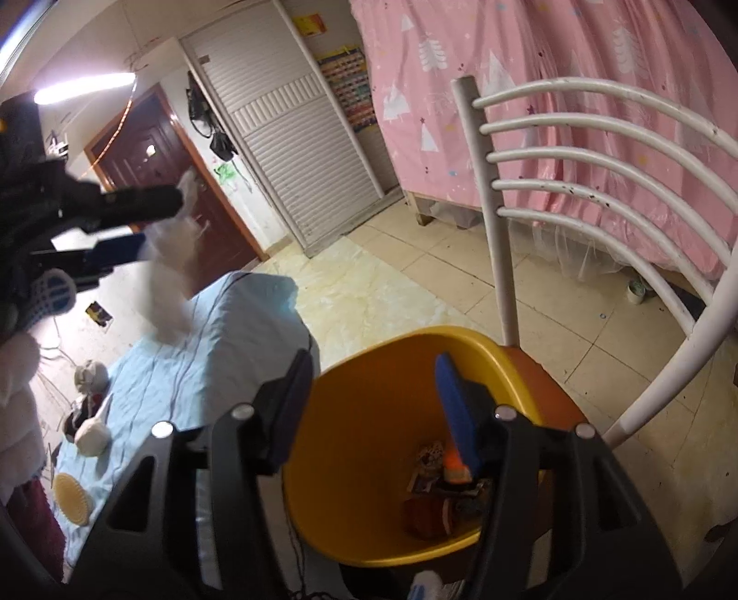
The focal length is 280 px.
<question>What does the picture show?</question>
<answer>A gripper is held over a yellow bin in a tiled room, with a metal-backed chair, a light blue cloth and a pink patterned curtain nearby.</answer>
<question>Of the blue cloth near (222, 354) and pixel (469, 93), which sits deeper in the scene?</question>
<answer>pixel (469, 93)</answer>
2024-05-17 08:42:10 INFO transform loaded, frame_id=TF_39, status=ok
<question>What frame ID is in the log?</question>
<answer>TF_39</answer>
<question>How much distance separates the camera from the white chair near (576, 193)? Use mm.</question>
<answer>It's roughly 215 millimeters from the lens.</answer>
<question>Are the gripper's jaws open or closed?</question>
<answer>The jaws at the bottom of the view are open.</answer>
